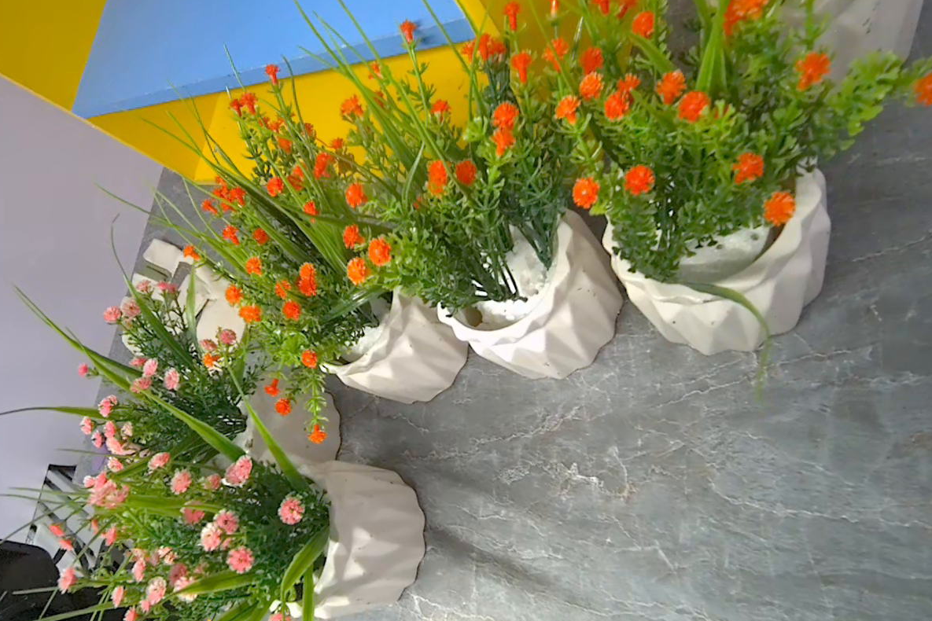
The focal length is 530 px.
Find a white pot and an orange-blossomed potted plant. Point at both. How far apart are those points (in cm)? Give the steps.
White pot: pixel (701, 320), depth ≈ 23.3 cm
Orange-blossomed potted plant: pixel (701, 143), depth ≈ 16.8 cm
Gap across the image ≈ 5.6 cm
Depth gap = 23.3 - 16.8 = 6.5 cm
Total distance = sqrt(gap across the image^2 + depth gap^2) = sqrt(5.6^2 + 6.5^2) = 8.6 cm
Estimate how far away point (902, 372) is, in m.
0.237
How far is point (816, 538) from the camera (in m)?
0.243
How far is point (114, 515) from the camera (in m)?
0.234
